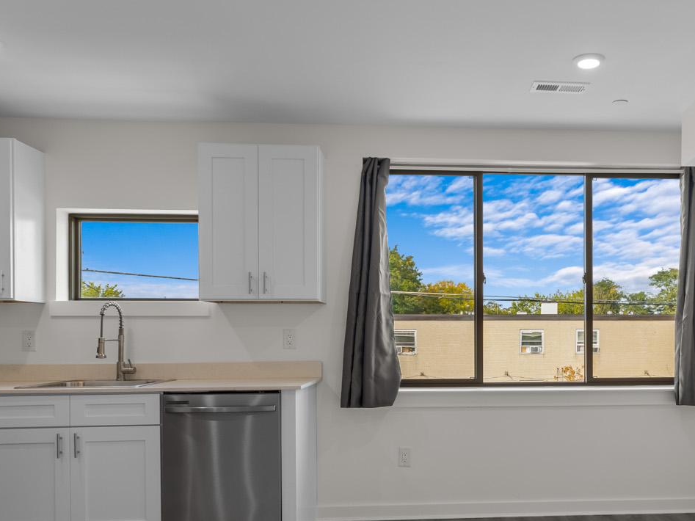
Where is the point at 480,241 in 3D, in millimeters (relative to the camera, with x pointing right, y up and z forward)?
(920, 125, 4557)

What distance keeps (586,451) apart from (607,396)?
0.39 m

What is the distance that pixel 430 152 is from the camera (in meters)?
4.52

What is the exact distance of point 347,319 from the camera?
4.37 m

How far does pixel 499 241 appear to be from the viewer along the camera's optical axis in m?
4.62

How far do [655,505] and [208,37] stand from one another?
3.75 metres

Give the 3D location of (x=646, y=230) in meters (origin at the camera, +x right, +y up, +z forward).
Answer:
(2.12, 0.22, 4.51)

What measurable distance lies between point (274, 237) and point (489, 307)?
1.51 meters

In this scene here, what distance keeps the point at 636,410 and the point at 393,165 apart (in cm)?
231

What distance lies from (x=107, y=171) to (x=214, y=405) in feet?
5.79

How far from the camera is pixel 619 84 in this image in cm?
351

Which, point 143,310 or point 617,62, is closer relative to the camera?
point 617,62

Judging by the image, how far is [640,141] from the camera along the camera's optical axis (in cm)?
434

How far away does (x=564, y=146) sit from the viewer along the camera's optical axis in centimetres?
441

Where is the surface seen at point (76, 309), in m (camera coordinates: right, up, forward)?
(-1.62, -0.33, 4.60)

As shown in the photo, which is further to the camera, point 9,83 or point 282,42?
point 9,83

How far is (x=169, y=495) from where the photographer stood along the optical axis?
3.77m

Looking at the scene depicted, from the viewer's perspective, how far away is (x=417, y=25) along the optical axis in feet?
9.97

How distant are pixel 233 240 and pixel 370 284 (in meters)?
0.85

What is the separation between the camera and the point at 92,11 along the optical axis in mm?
3175

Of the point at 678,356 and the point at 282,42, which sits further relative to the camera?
the point at 678,356
